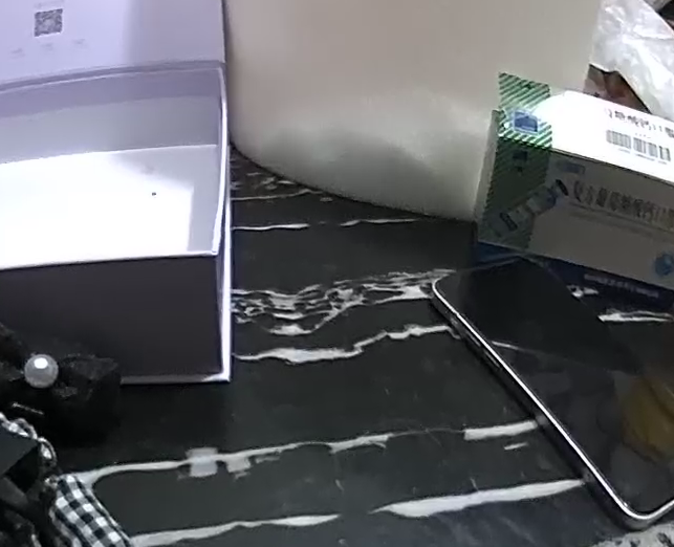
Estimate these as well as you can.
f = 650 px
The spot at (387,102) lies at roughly three hundred forty-nine millimetres from the camera.
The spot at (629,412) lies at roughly two hundred fifty millimetres from the camera.
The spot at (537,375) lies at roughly two hundred fifty-eight millimetres from the camera.
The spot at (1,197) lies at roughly three hundred sixty-one millimetres from the camera.
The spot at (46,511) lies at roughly one hundred sixty millimetres from the camera.
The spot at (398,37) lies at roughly three hundred twenty-seven millimetres from the camera.
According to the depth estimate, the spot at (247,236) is three hundred thirty-seven millimetres from the camera.
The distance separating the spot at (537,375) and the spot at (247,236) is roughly one hundred sixty-two millimetres.
